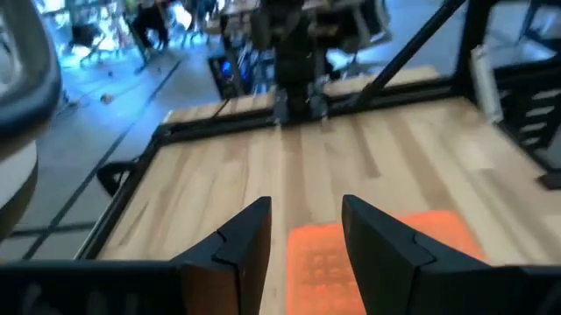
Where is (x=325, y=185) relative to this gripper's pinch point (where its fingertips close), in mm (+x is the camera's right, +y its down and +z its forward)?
(65, 25, 391)

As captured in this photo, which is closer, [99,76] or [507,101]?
[507,101]

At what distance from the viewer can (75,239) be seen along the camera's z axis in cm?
172.5

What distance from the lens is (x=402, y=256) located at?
0.063 m

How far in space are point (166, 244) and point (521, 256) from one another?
0.500 metres

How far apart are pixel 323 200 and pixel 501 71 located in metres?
0.544

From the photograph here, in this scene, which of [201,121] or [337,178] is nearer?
[337,178]

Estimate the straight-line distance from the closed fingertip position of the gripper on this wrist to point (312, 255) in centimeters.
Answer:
24.0

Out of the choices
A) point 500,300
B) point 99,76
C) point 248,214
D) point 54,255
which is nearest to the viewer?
point 500,300

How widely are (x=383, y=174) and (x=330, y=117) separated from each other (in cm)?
22.4

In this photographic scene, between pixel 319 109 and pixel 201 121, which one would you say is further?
pixel 201 121

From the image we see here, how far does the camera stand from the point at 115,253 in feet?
1.546

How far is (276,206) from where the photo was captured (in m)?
0.484

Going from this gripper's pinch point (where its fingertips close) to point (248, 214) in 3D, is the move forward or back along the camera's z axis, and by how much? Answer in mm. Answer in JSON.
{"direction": "back", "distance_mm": 23}

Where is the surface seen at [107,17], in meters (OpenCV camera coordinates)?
(-2.473, -2.019, 3.961)

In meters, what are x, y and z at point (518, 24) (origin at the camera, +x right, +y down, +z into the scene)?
(2.300, -1.337, 2.743)

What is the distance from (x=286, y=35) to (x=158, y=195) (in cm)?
38.9

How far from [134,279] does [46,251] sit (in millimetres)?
2229

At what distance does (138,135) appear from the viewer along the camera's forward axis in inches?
101.17

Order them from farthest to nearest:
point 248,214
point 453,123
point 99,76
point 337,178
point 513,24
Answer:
point 99,76, point 513,24, point 453,123, point 337,178, point 248,214

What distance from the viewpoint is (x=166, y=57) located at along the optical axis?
4.093 m

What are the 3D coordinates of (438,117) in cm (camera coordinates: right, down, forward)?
(32.5, -9.0, 58.9)

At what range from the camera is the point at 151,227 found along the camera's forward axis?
1.642 feet

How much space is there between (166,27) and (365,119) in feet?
13.180

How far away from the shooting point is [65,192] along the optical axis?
212.2cm

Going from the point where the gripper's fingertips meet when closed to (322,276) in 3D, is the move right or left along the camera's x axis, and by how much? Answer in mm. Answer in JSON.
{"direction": "right", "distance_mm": 33}

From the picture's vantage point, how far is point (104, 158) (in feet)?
7.832
